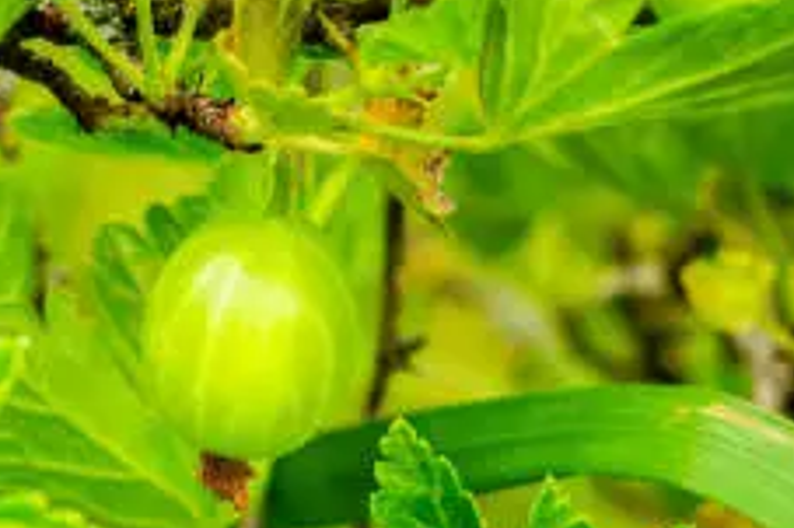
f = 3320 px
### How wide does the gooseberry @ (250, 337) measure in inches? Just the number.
0.6

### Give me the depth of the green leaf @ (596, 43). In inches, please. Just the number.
8.5

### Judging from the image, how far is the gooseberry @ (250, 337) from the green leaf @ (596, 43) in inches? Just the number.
1.2

